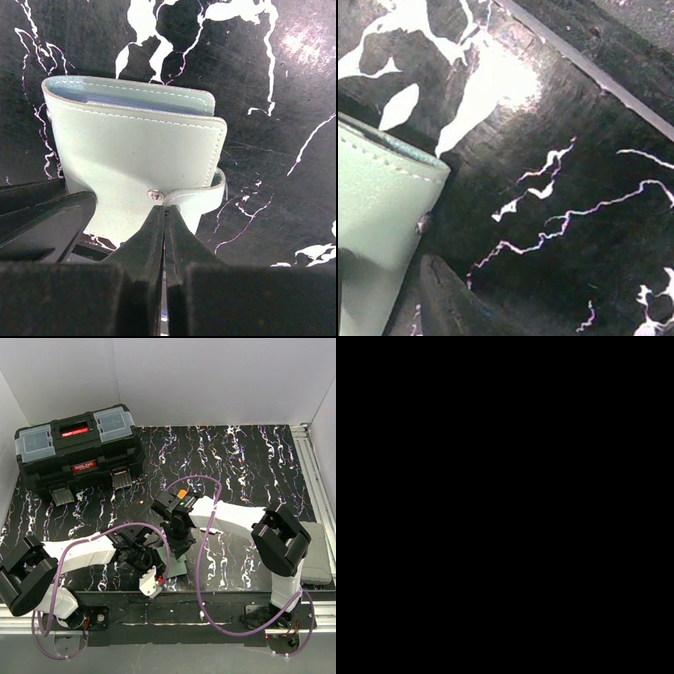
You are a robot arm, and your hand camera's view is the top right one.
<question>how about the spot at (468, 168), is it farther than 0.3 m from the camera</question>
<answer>no</answer>
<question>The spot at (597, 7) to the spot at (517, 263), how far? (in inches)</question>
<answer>2.5</answer>
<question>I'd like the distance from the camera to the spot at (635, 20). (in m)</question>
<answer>0.139</answer>
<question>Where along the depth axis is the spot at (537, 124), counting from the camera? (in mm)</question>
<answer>135</answer>
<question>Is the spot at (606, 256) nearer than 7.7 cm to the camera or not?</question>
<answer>no</answer>
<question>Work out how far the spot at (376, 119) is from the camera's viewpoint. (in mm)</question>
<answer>145</answer>
